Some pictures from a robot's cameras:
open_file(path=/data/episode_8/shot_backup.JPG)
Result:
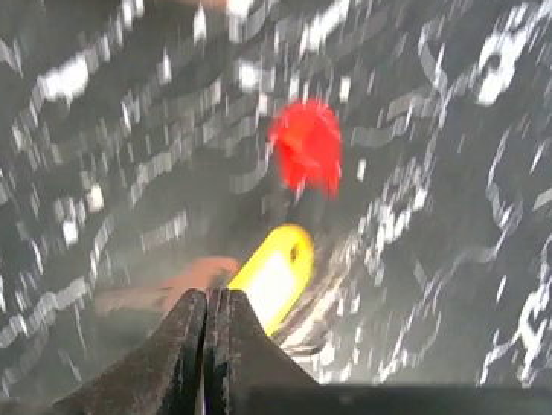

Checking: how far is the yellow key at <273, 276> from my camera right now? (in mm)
The camera is 173 mm from the yellow key at <273, 276>.

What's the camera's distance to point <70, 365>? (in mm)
288 mm from the camera.

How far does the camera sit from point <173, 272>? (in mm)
308 mm or so.

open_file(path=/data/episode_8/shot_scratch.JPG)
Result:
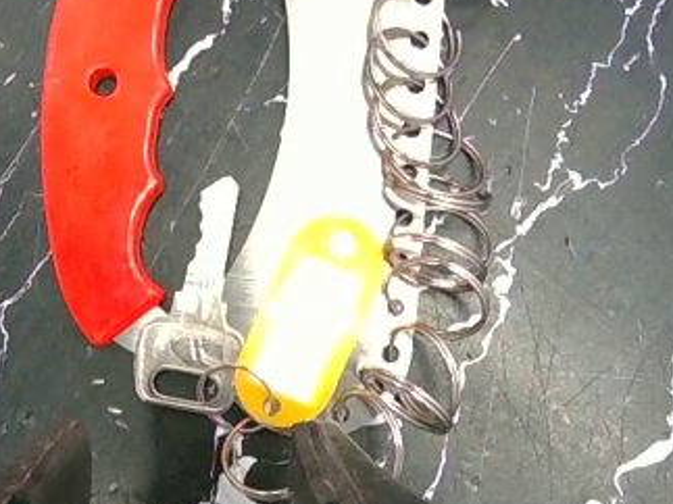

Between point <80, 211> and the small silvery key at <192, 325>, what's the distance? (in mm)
The distance is about 37 mm.

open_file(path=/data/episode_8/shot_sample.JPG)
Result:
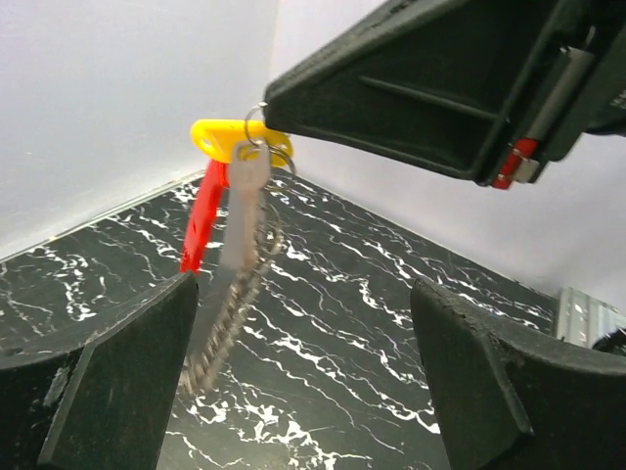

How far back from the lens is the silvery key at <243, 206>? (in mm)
147 mm.

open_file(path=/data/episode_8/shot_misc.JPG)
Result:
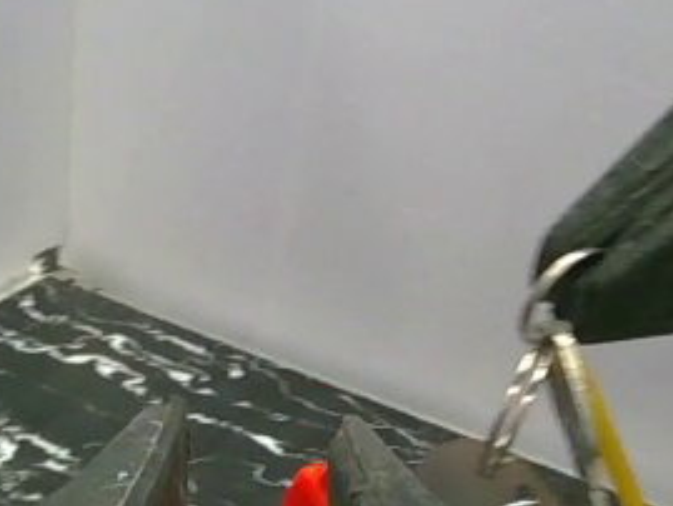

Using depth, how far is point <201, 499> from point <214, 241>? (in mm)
Straight line: 303 mm.

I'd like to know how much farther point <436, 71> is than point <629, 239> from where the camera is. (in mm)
Approximately 639 mm.

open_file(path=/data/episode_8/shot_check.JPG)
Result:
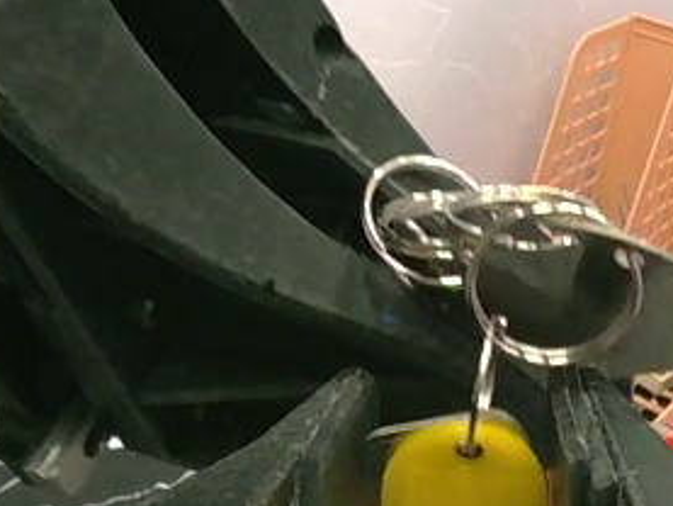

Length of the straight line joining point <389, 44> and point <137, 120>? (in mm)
I'd say 563 mm.

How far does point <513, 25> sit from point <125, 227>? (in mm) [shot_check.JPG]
They're about 612 mm apart.

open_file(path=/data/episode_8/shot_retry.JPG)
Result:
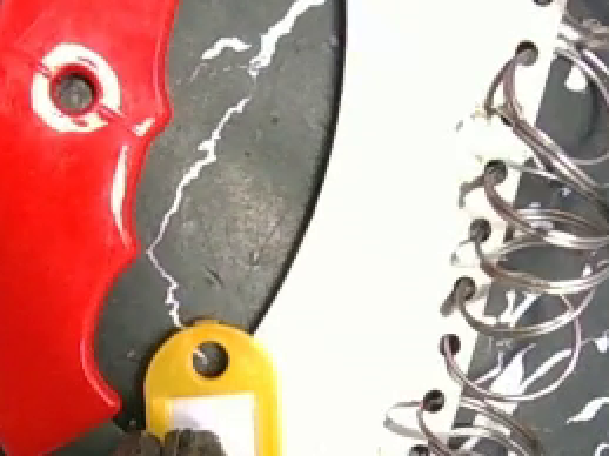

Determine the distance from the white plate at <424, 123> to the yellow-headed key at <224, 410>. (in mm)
Looks like 58 mm.

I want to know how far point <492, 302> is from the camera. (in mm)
164 mm from the camera.

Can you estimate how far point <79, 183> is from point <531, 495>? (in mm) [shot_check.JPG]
Estimated: 69 mm.

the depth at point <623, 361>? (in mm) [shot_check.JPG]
It's about 139 mm away.

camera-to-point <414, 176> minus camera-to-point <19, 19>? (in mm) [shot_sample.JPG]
by 331 mm

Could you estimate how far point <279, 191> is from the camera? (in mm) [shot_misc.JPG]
873 mm, roughly.

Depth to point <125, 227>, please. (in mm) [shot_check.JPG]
About 129 mm from the camera.

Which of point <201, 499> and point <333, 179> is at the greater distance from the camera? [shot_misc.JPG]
Point <333, 179> lies farther out.

